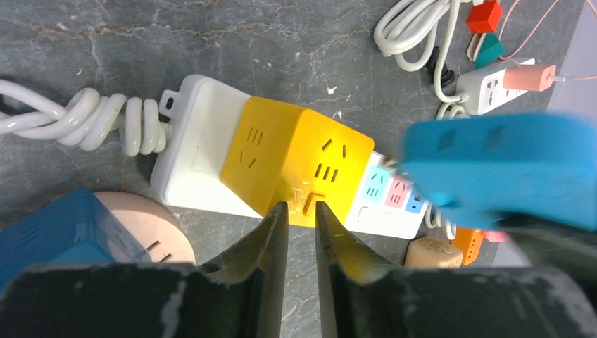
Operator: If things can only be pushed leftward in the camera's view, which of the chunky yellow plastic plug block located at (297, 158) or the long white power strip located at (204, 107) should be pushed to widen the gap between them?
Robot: The long white power strip.
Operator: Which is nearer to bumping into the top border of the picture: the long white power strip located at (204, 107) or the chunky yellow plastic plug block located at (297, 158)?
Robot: The long white power strip.
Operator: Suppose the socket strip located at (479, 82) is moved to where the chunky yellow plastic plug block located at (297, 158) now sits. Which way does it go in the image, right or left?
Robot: Left.
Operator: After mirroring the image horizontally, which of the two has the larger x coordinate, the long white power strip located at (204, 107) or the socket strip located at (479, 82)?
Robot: The long white power strip.
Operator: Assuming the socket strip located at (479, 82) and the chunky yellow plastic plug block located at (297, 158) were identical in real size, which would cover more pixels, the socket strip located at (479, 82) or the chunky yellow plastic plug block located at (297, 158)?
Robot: The chunky yellow plastic plug block.
